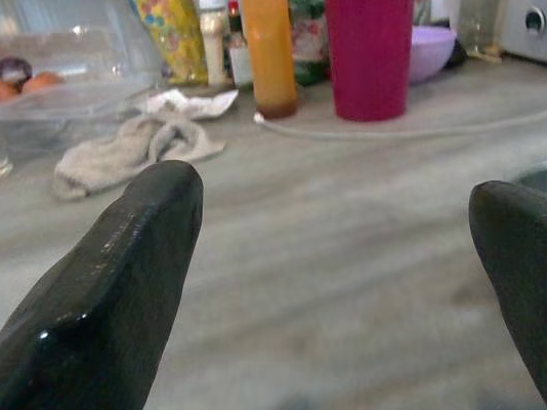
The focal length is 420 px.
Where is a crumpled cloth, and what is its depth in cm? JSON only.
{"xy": [131, 149], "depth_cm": 38.5}
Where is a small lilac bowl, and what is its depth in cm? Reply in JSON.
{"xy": [430, 50], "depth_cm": 52.9}
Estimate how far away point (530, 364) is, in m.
0.077
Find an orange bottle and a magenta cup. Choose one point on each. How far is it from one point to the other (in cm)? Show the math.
Orange bottle: pixel (269, 46), depth: about 45.0 cm
Magenta cup: pixel (370, 40), depth: about 41.2 cm
Gap across the image: about 10.3 cm
Depth gap = 45.0 - 41.2 = 3.8 cm
Total distance = sqrt(gap across the image^2 + depth gap^2) = sqrt(10.3^2 + 3.8^2) = 11.0 cm
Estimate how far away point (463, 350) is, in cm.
18.9
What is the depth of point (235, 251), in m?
0.268
